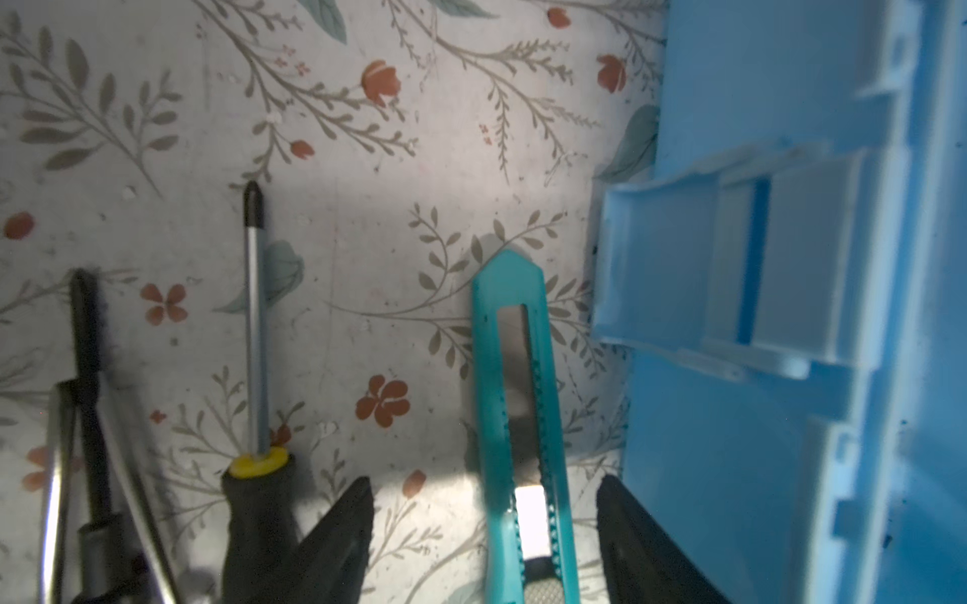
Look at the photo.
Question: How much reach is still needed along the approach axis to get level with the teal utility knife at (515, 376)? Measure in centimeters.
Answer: 3.3

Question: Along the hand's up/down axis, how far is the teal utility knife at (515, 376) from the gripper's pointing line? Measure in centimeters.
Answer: up: 1.3

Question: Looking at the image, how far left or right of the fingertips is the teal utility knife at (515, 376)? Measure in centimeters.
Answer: right: 1.2

